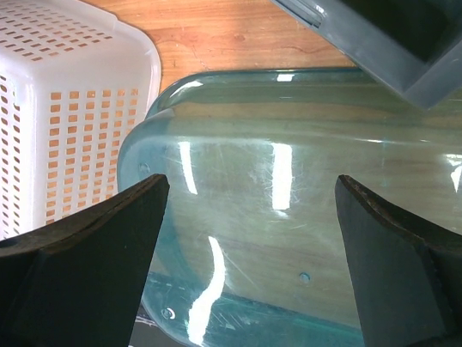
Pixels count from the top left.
The side offset from the fingertips to the basket at pixel [76, 72] works out to 15.1 centimeters left.
Laterally, the grey bin at pixel [428, 22] lies away from the gripper tips by 10.5 centimeters right.
Right now, the container at pixel [252, 147] is 5.7 centimeters from the gripper tips.
The distance from the camera to the basket at pixel [76, 72] is 27.8 centimeters.
In the gripper's forward direction, the gap from the tips to the grey bin at pixel [428, 22] measures 10.1 centimeters.
